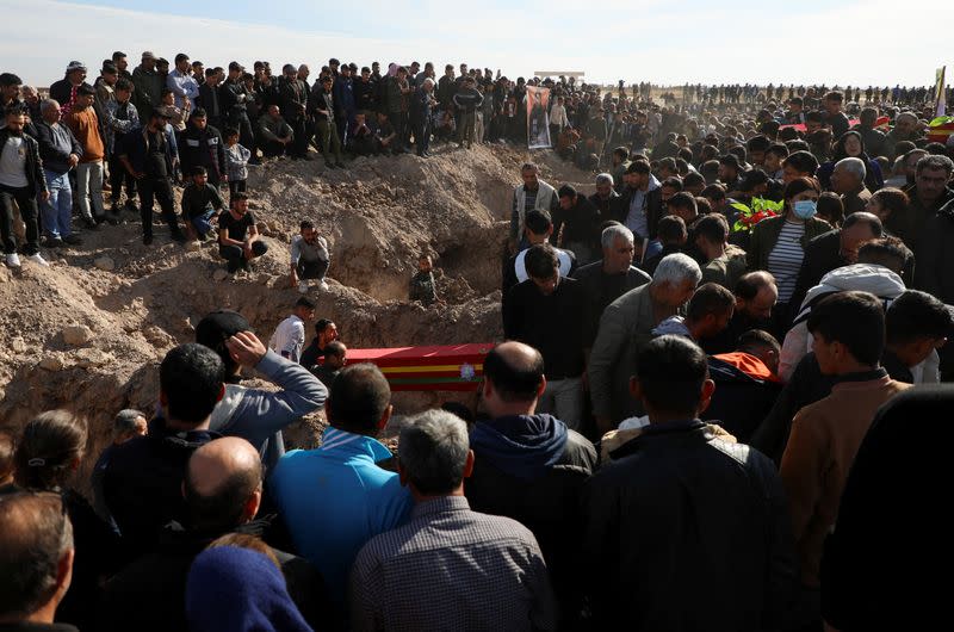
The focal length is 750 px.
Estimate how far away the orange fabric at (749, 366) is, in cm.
371.3
